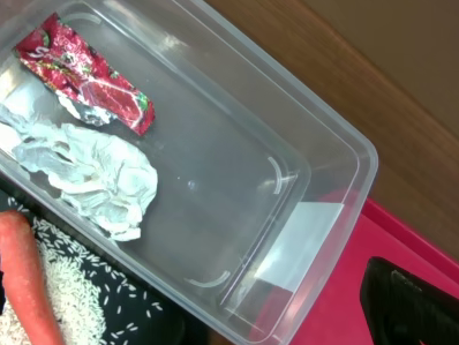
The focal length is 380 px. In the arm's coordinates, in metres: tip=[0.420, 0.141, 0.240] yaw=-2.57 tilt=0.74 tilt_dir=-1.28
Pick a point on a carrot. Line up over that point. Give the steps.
Carrot: at (4, 227)
Going straight down, the gripper lands at: (121, 252)
Gap right in the image ≈ -0.084 m
Gap up in the image ≈ 0.015 m
Image right, in the arm's axes = (cos(yaw), sin(yaw)) = (cos(-2.57), sin(-2.57)) = (-0.841, -0.541)
Image up, in the arm's axes = (-sin(yaw), cos(yaw)) = (0.541, -0.841)
Move = gap right × image right + gap up × image up = -0.084 × (-0.841, -0.541) + 0.015 × (0.541, -0.841) = (0.079, 0.033) m
New position = tip + move = (0.420, 0.141) + (0.079, 0.033) = (0.499, 0.174) m
Distance to move = √(0.079² + 0.033²) = 0.086 m
Lined up already (within 0.02 m)? 0.086 ≥ 0.02, so no
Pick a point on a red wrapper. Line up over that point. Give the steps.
Red wrapper: at (55, 52)
Going straight down, the gripper lands at: (121, 252)
Gap right in the image ≈ -0.062 m
Gap up in the image ≈ 0.174 m
Image right, in the arm's axes = (cos(yaw), sin(yaw)) = (cos(-2.57), sin(-2.57)) = (-0.841, -0.541)
Image up, in the arm's axes = (-sin(yaw), cos(yaw)) = (0.541, -0.841)
Move = gap right × image right + gap up × image up = -0.062 × (-0.841, -0.541) + 0.174 × (0.541, -0.841) = (0.146, -0.113) m
New position = tip + move = (0.420, 0.141) + (0.146, -0.113) = (0.566, 0.028) m
Distance to move = √(0.146² + (-0.113)²) = 0.185 m
Lined up already (within 0.02 m)? 0.185 ≥ 0.02, so no
